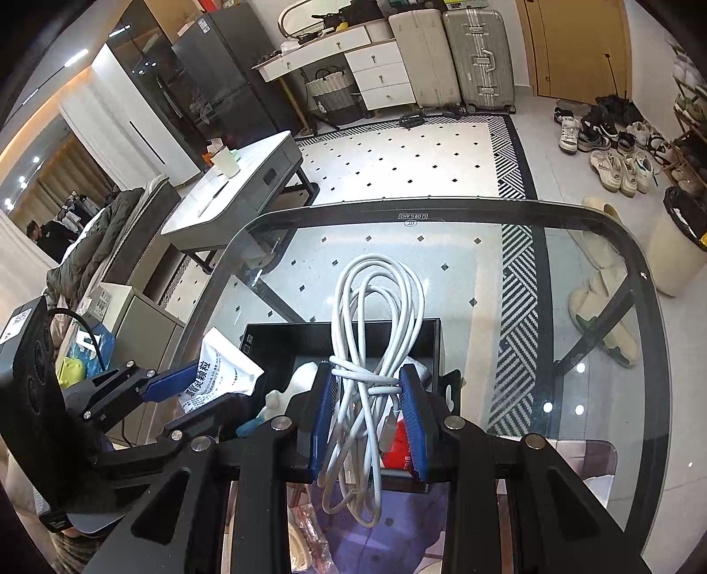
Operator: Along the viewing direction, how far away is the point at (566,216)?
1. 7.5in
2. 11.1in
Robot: 2
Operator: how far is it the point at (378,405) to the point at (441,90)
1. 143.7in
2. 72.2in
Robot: 2
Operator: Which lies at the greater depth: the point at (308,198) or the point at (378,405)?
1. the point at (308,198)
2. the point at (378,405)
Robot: 1
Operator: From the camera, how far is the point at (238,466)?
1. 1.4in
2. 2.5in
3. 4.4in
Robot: 2
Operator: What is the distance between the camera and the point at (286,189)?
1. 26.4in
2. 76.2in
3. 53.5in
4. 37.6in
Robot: 3
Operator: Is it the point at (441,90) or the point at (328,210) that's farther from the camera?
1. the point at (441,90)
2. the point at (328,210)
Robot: 1
